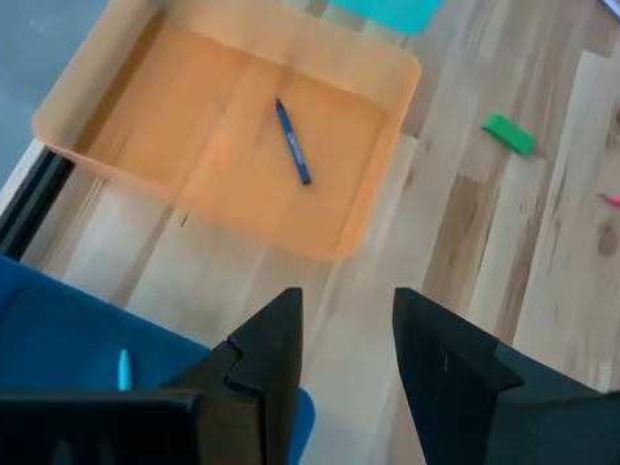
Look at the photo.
If this photo were flipped top-to-bottom, on which side would the green eraser appear, right or left?
1. left 2. right
2
From the wrist camera's view, if the gripper slides left, is it moving away from or toward the green eraser?
1. toward 2. away from
2
